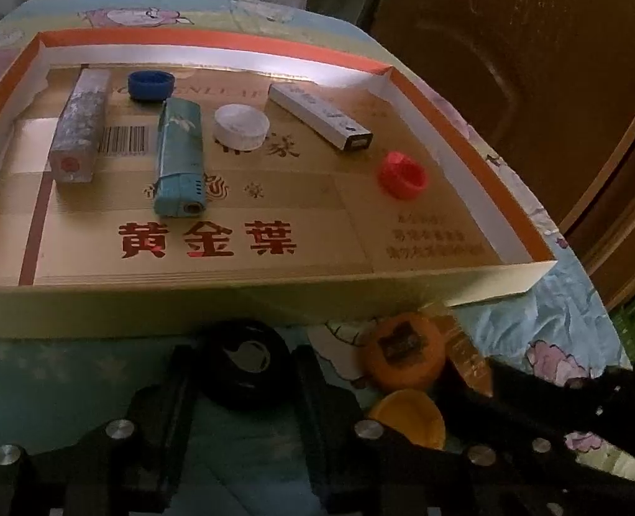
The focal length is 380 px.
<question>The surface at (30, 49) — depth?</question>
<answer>The camera is 169 mm from the surface at (30, 49).</answer>
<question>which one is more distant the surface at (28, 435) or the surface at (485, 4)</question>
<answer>The farther one is the surface at (485, 4).</answer>
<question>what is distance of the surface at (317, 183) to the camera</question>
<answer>It's 204 mm away.</answer>
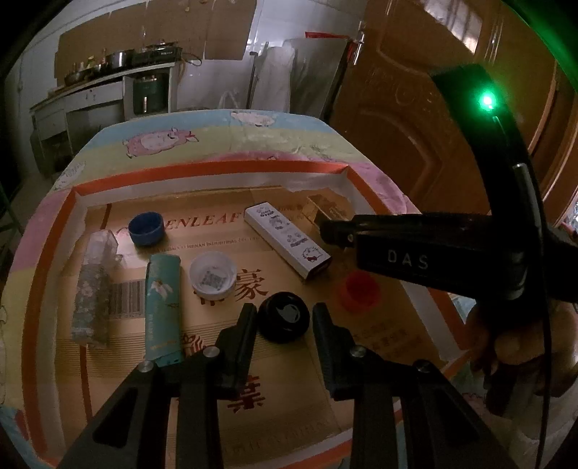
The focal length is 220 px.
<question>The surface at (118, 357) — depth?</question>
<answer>The camera is 93 mm from the surface at (118, 357).</answer>
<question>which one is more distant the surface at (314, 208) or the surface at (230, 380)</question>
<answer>The farther one is the surface at (314, 208).</answer>
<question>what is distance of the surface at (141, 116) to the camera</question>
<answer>It's 1067 mm away.</answer>
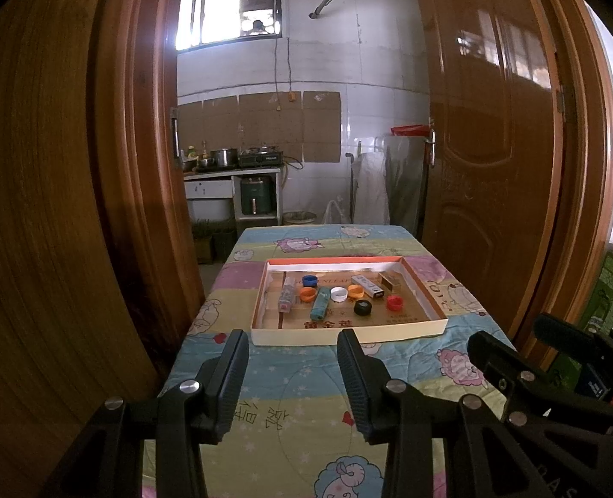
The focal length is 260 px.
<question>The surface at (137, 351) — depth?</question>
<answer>The camera is 253 mm from the surface at (137, 351).</answer>
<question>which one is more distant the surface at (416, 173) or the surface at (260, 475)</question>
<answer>The farther one is the surface at (416, 173).</answer>
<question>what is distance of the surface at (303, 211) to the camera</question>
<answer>It's 2341 mm away.</answer>
